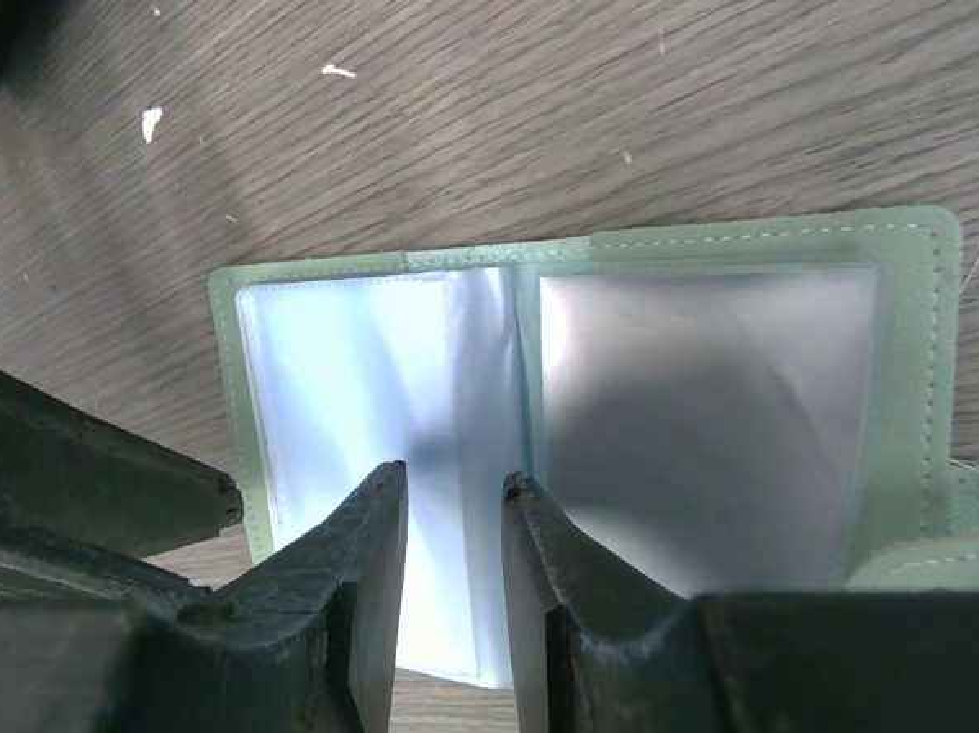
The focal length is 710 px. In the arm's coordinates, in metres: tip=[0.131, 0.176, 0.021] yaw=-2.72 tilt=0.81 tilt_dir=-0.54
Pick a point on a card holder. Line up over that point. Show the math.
Card holder: at (698, 368)
Going straight down, the gripper lands at: (482, 469)
Offset right in the image ~ 0.045 m
Offset up in the image ~ 0.027 m
Image right, in the arm's axes = (cos(yaw), sin(yaw)) = (cos(-2.72), sin(-2.72)) = (-0.912, -0.409)
Image up, in the arm's axes = (-sin(yaw), cos(yaw)) = (0.409, -0.912)
Move = offset right * image right + offset up * image up = 0.045 * (-0.912, -0.409) + 0.027 * (0.409, -0.912) = (-0.030, -0.043) m
Goal = tip + move = (0.131, 0.176) + (-0.030, -0.043) = (0.101, 0.133) m
Distance to move = sqrt((-0.030)**2 + (-0.043)**2) = 0.052 m
Lined up to begin with (within 0.02 m)? 0.052 >= 0.02, so no
